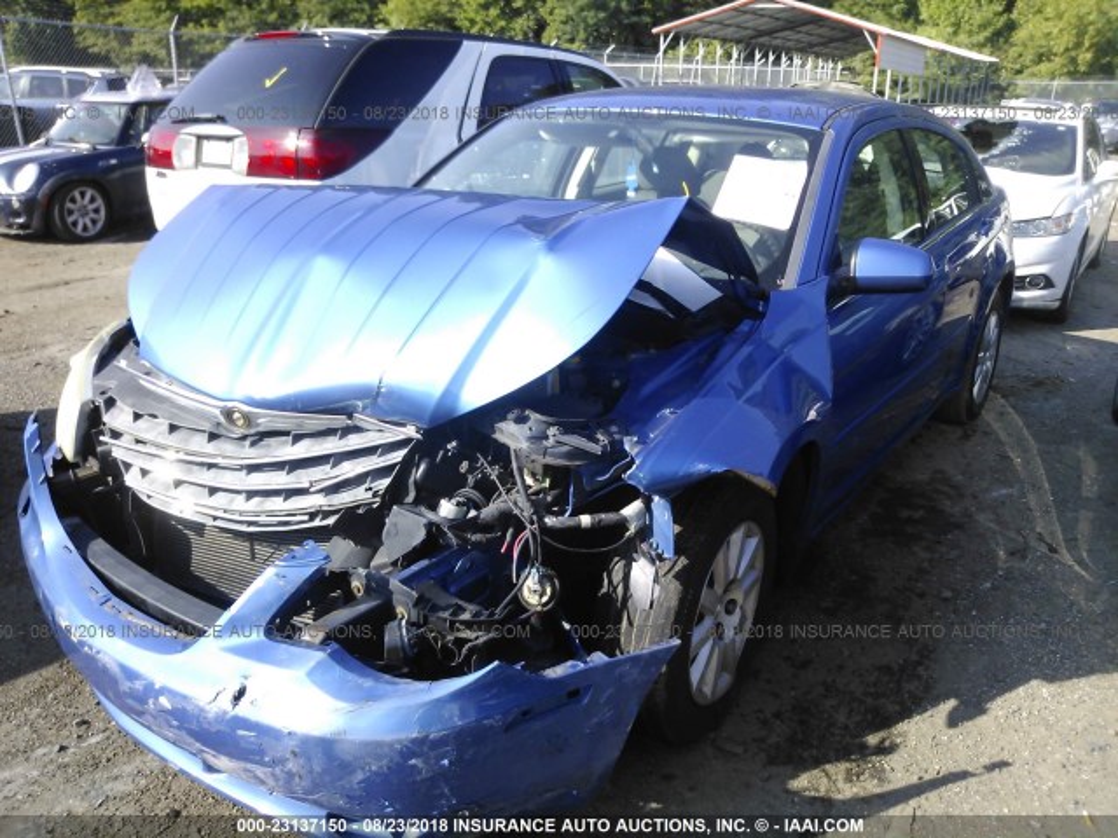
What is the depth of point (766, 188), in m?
3.29
